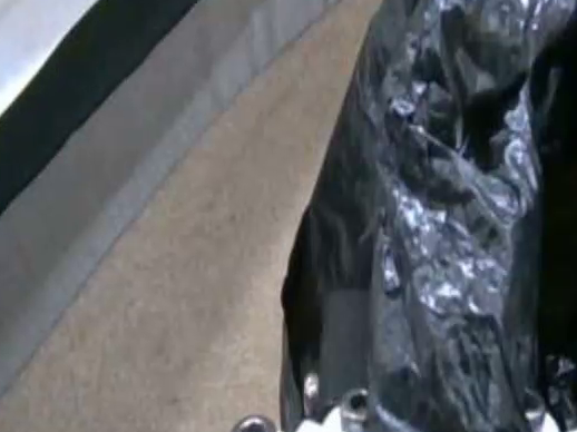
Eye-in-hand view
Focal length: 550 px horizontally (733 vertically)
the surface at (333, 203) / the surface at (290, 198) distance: 45 cm
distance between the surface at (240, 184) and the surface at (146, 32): 19 cm
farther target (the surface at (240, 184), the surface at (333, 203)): the surface at (240, 184)
